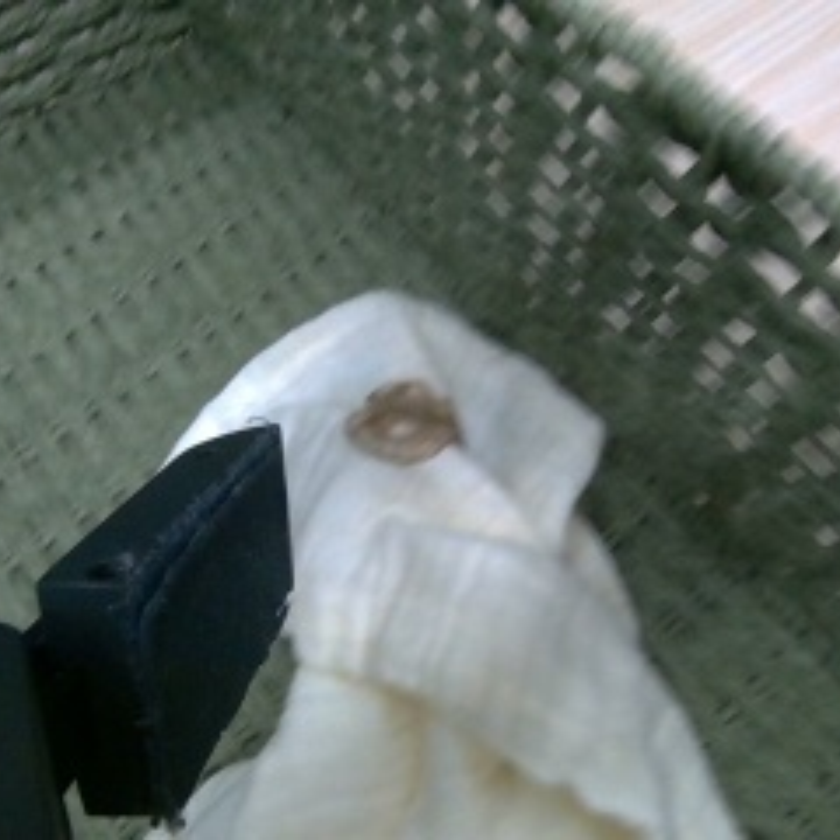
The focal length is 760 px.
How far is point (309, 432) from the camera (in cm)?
19.5
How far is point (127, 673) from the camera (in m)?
0.064
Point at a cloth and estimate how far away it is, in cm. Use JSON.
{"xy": [460, 593], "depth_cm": 16.6}
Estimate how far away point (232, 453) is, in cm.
8.7
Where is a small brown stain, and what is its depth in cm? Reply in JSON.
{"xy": [400, 421], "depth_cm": 19.6}
